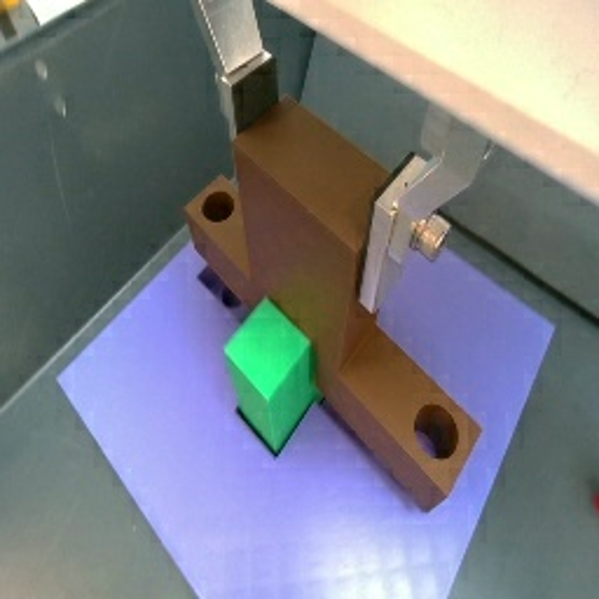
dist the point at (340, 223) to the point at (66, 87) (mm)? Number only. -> 237
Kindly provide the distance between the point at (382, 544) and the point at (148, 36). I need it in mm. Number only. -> 308
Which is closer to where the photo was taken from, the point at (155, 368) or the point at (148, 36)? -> point at (155, 368)
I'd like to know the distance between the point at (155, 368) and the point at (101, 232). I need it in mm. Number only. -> 122
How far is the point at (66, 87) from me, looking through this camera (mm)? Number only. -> 253
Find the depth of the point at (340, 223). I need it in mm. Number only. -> 120
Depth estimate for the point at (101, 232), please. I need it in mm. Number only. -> 298
